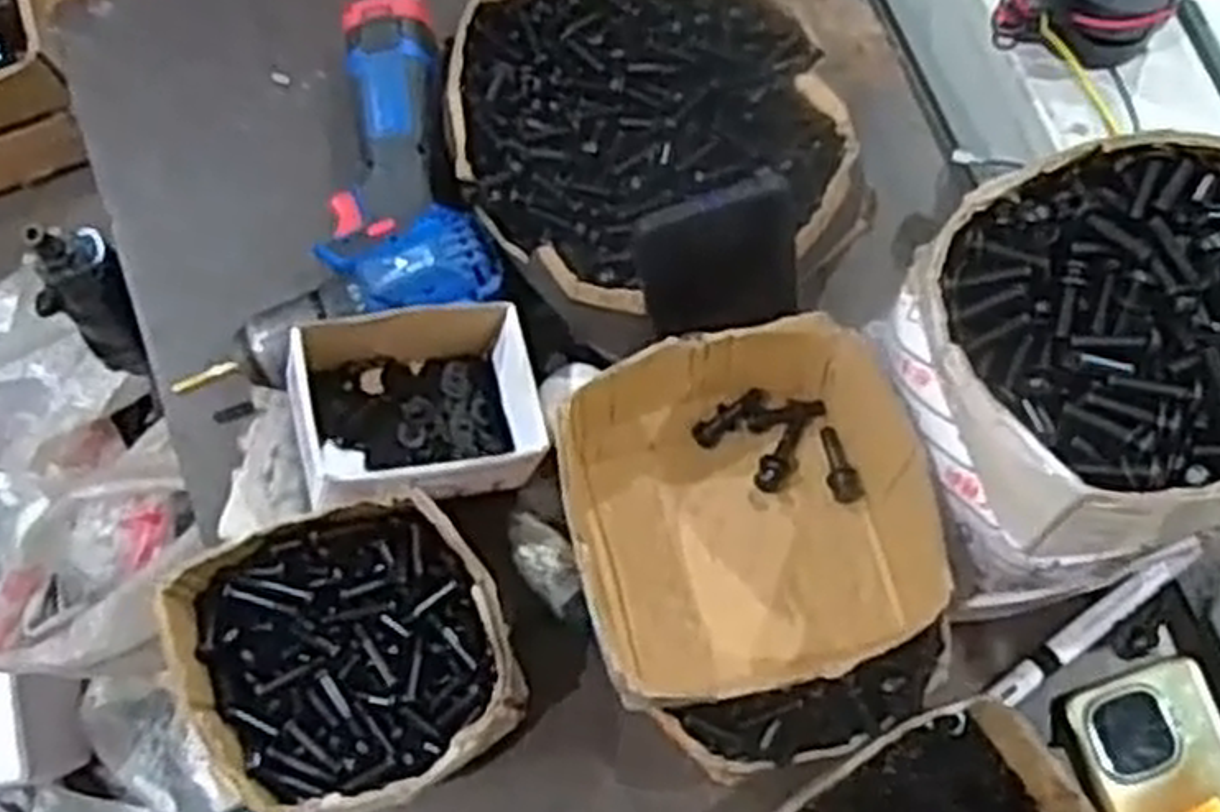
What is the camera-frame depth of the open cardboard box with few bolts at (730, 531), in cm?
57.4
